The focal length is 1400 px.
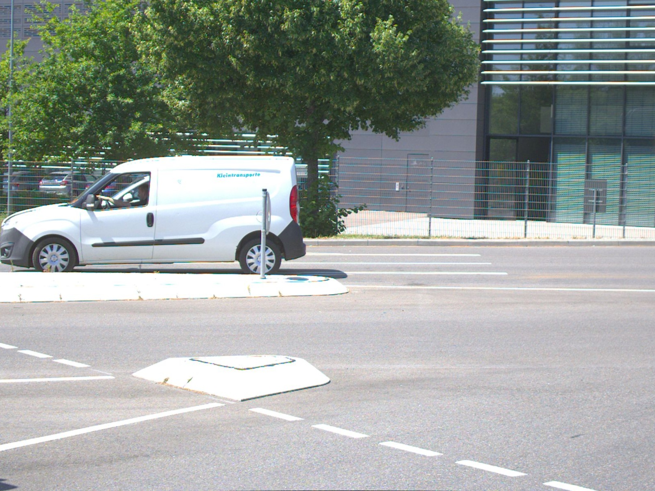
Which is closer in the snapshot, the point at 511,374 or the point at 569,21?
the point at 511,374

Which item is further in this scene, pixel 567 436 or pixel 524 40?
pixel 524 40

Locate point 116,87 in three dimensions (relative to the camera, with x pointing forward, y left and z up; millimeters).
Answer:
(39468, 5947, 4423)

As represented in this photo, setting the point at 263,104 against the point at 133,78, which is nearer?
the point at 263,104

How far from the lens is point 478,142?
5535 cm

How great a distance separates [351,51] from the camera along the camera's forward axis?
28.5 m

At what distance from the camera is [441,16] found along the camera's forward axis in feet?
97.3

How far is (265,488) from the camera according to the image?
769 centimetres

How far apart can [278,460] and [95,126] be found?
1241 inches

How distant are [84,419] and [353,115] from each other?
23.8 m

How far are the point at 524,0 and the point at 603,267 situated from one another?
3225cm

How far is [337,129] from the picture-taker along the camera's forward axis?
3305 centimetres

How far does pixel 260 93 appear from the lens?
31.2 metres

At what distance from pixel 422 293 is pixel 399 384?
8.13m

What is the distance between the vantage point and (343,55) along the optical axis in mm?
28853

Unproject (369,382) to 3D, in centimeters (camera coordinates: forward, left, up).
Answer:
(1169, -35, -114)

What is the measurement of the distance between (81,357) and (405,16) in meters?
18.7

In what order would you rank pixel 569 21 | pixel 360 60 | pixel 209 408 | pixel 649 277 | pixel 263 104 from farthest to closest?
pixel 569 21, pixel 263 104, pixel 360 60, pixel 649 277, pixel 209 408

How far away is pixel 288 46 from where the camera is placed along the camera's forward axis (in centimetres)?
2910

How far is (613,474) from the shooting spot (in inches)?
324

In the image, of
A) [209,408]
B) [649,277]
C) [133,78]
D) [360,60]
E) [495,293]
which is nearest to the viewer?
[209,408]

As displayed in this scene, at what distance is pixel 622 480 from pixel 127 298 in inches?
422

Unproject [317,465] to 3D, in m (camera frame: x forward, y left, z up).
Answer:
(8.38, 0.06, -1.31)
